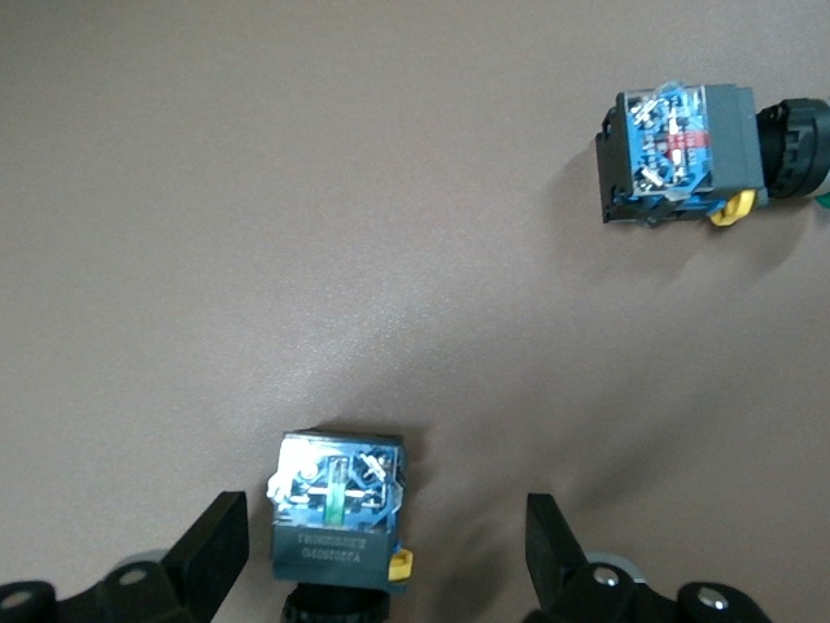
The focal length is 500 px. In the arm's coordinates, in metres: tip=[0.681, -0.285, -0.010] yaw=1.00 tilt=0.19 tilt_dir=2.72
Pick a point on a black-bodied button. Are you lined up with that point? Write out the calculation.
Black-bodied button: at (339, 514)
Where the gripper would land: (387, 507)
Offset right in the image ≈ -0.010 m
Offset up in the image ≈ 0.006 m
Image right, in the arm's axes = (cos(yaw), sin(yaw)) = (cos(1.00), sin(1.00)) = (0.540, 0.841)
Image up, in the arm's axes = (-sin(yaw), cos(yaw)) = (-0.841, 0.540)
Move = offset right * image right + offset up * image up = -0.010 * (0.540, 0.841) + 0.006 * (-0.841, 0.540) = (-0.010, -0.005) m
New position = tip + move = (0.681, -0.285) + (-0.010, -0.005) = (0.671, -0.290) m
Distance to move = sqrt((-0.010)^2 + (-0.005)^2) = 0.011 m
Lined up (within 0.02 m)? 0.011 < 0.02, so yes
